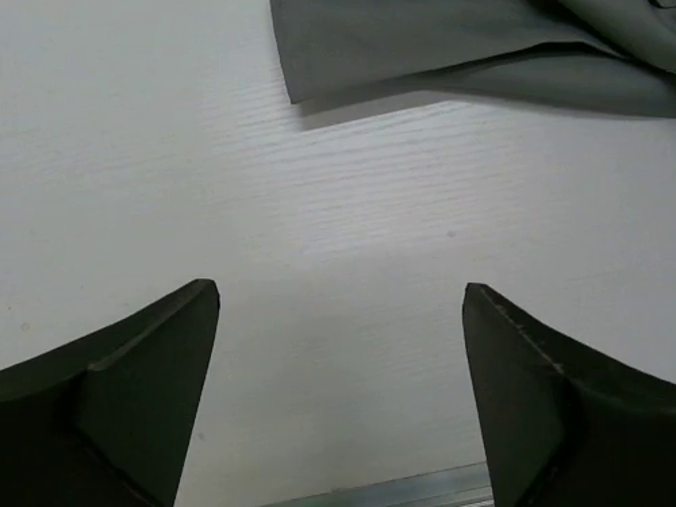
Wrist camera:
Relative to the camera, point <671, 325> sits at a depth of 30 cm.
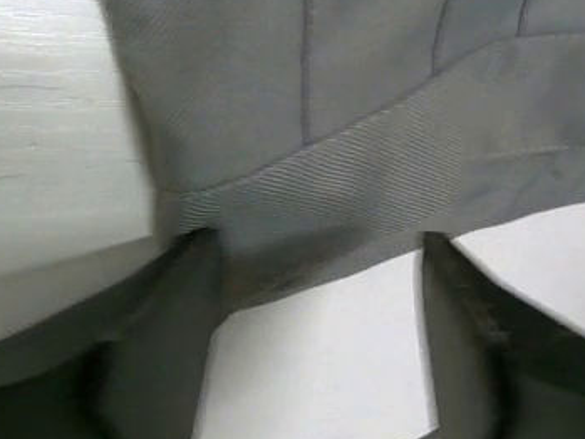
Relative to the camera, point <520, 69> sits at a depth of 20 cm.
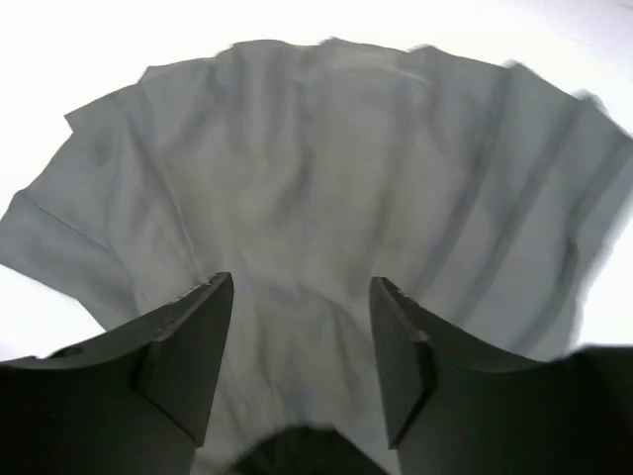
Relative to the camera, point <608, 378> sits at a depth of 3 cm.
